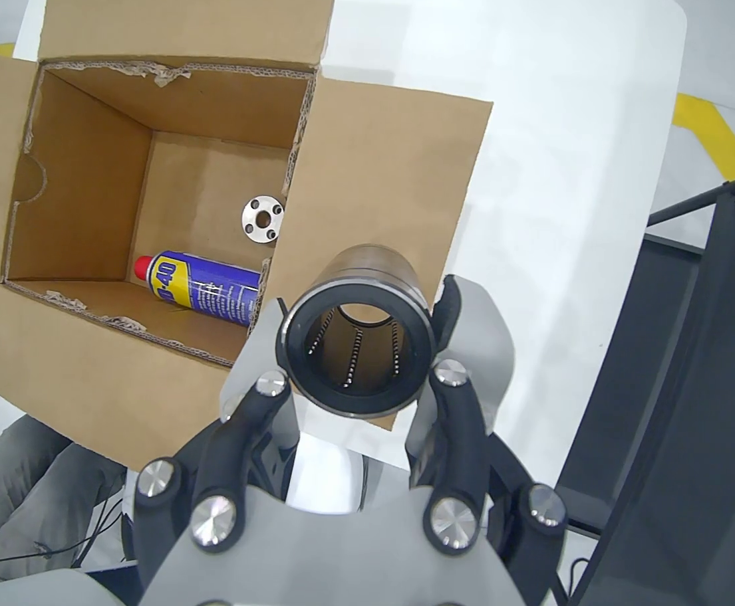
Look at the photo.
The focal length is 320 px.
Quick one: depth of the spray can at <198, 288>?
343 millimetres.
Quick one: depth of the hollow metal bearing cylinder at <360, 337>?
144 millimetres.
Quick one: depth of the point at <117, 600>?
365 millimetres.
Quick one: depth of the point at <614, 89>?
326 millimetres.
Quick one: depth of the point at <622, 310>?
859 millimetres.
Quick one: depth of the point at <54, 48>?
253 millimetres.
